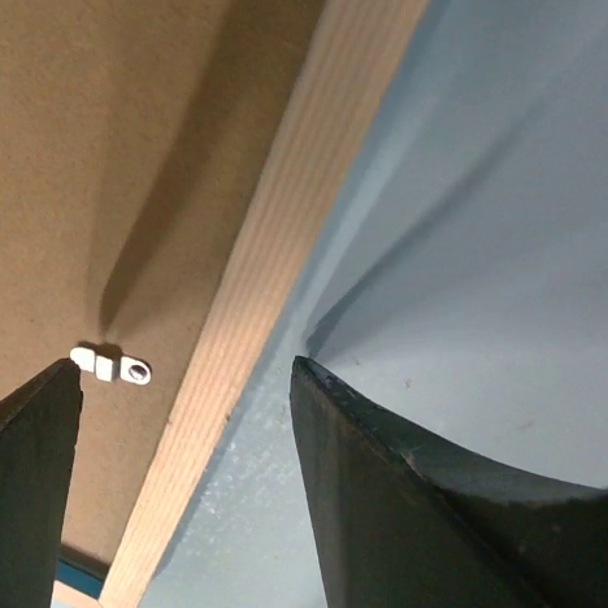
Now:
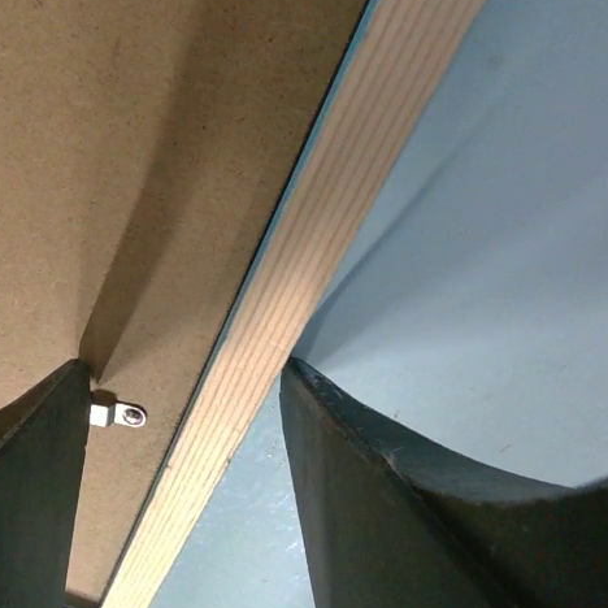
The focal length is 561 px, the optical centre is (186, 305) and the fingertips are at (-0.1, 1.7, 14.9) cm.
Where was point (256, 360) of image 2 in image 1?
[245, 333]
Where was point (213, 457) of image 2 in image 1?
[213, 413]
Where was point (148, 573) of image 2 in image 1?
[153, 536]
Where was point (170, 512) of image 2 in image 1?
[173, 471]
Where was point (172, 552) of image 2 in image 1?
[175, 515]
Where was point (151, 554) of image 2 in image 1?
[155, 515]
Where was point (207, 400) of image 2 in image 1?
[202, 365]
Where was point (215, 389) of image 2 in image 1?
[208, 355]
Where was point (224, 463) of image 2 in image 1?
[223, 419]
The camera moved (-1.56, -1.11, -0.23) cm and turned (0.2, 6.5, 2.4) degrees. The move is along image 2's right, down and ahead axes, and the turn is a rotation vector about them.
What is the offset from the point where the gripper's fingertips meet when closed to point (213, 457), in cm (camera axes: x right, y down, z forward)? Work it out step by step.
Match in image 1: (213, 413)
Lens distortion: small
Corrected for the turn = (213, 413) rotated by (-0.2, -6.5, -2.4) degrees = (154, 415)
Disparity in x = 154 - 213 = -59 px
Pixels from centre = 154 - 186 = -32 px
Depth = (focal length * move right - pixels from centre * move ahead) / disparity = (561 * (-1.56) - (-32) * (-0.23)) / (-59) = (-875.16 - 7.36) / (-59) = -882.52 / (-59) = 15.0 cm
Right of the camera = (x - centre x) * depth / focal length = (213 - 186) * 15.0 / 561 = 0.7 cm
Down from the camera = (y - centre y) * depth / focal length = (457 - 305) * 15.0 / 561 = 4.1 cm
Offset = (right, down, depth) - fingertips = (0.7, 4.1, 15.0) - (-0.1, 1.7, 14.9) = (0.8, 2.4, 0.1) cm
Between the fingers? maybe
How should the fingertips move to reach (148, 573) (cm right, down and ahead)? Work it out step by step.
Match in image 1: (153, 536)
Lens distortion: small
Corrected for the turn = (153, 536) rotated by (-0.2, -6.5, -2.4) degrees = (98, 544)
Disparity in x = 98 - 148 = -50 px
Pixels from centre = 98 - 186 = -88 px
Depth = (focal length * move right - pixels from centre * move ahead) / disparity = (561 * (-1.56) - (-88) * (-0.23)) / (-50) = (-875.16 - 20.24) / (-50) = -895.4 / (-50) = 17.9 cm
Right of the camera = (x - centre x) * depth / focal length = (148 - 186) * 17.9 / 561 = -1.2 cm
Down from the camera = (y - centre y) * depth / focal length = (573 - 305) * 17.9 / 561 = 8.6 cm
Offset = (right, down, depth) - fingertips = (-1.2, 8.6, 17.9) - (-0.1, 1.7, 14.9) = (-1.1, 6.9, 3.0) cm
Between the fingers? no
